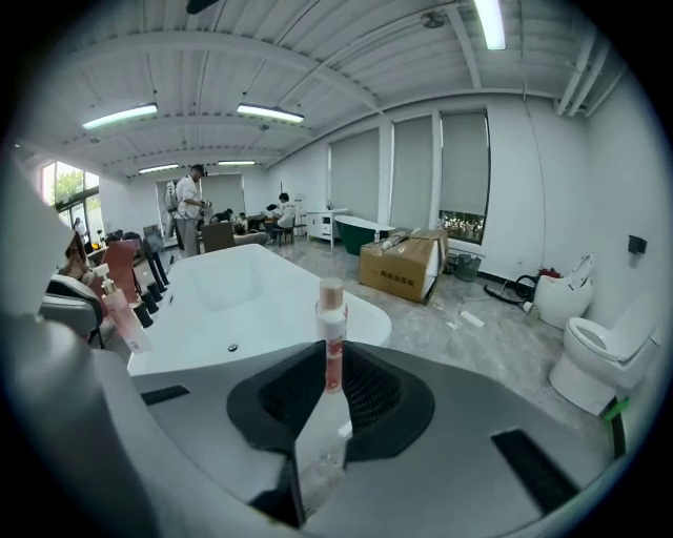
Q: What's the as-the-crow-flies distance from pixel (x=423, y=221) to pixel (x=215, y=356) (meters)? No need to be exact.
A: around 3.2 m
Q: Now determine: pixel (x=423, y=221) or pixel (x=274, y=135), which is farther from the camera?
A: pixel (x=274, y=135)
Q: Quick check: how far is pixel (x=313, y=248) from pixel (x=266, y=141) (meters)? No need to be exact.
A: around 3.5 m
